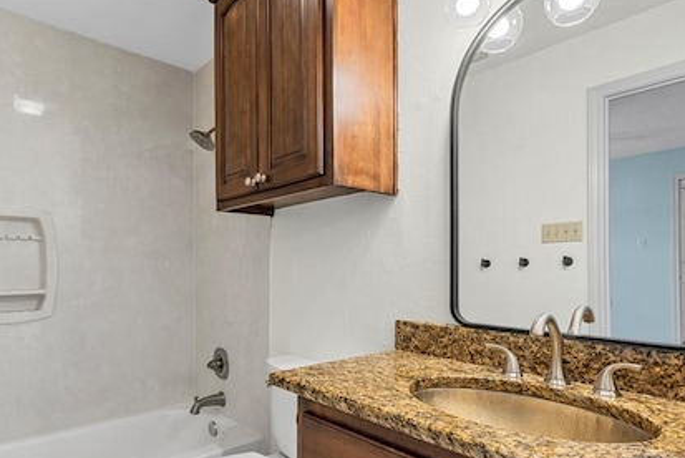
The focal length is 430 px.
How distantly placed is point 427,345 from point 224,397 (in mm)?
1431

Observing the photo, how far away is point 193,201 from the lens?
8.64 feet

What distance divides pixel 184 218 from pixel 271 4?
4.98ft

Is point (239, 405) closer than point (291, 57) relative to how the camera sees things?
No

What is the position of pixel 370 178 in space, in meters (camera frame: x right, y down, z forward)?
(0.08, -0.15, 1.38)

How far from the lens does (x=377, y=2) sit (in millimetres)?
1440

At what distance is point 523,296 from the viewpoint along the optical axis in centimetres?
117

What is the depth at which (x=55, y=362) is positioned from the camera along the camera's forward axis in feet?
6.59

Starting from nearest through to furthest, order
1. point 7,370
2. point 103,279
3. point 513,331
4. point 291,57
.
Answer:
point 513,331
point 291,57
point 7,370
point 103,279

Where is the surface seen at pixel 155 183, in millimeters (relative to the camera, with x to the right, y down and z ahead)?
(-1121, -263, 2478)

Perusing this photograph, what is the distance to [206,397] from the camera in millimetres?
2224

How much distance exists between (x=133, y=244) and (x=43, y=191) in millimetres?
522

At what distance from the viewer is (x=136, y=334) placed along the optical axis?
91.7 inches

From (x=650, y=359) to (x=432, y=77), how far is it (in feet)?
3.02

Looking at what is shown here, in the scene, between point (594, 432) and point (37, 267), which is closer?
point (594, 432)

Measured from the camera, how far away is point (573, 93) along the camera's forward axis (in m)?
1.15

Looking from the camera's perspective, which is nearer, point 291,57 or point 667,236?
point 667,236

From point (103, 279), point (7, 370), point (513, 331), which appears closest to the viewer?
point (513, 331)

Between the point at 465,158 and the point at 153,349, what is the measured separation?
203 cm

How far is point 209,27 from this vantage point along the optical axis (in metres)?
2.27

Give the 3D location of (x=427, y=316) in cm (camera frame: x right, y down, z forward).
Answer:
(25, 27, 134)

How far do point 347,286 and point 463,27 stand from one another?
885 millimetres

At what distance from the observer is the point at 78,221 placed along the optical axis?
7.06 ft
